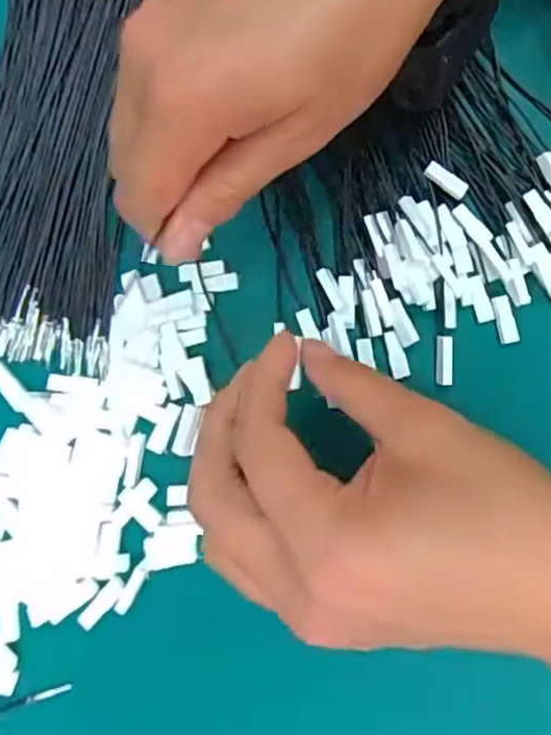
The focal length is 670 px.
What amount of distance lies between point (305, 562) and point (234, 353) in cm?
11.5

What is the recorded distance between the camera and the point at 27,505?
1.011ft

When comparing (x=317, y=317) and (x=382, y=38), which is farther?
(x=317, y=317)

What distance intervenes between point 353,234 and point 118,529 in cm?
15.0

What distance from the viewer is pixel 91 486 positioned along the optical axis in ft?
0.994

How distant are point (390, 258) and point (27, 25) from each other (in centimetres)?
20.4

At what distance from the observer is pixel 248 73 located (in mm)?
171

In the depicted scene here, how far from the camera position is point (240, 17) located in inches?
6.66

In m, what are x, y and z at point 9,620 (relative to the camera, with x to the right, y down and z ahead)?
(-0.098, 0.088, 0.309)

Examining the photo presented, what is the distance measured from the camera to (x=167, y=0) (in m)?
0.185

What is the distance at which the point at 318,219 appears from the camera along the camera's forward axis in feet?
0.939

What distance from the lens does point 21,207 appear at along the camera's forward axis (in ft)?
0.991

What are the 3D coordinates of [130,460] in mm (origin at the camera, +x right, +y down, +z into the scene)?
(-56, 32, 300)

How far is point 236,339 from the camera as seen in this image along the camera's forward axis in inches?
11.64

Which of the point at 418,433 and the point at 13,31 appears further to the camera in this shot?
the point at 13,31

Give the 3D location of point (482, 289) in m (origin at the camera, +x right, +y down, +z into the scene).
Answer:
(0.088, -0.034, 0.275)

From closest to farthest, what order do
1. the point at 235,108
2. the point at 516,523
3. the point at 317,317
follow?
the point at 235,108
the point at 516,523
the point at 317,317

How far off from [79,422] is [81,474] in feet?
0.067

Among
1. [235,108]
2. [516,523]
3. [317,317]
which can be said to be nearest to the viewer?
[235,108]

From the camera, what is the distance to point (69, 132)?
29.6cm

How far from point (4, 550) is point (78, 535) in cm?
3.0

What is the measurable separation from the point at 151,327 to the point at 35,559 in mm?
98

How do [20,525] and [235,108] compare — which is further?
[20,525]
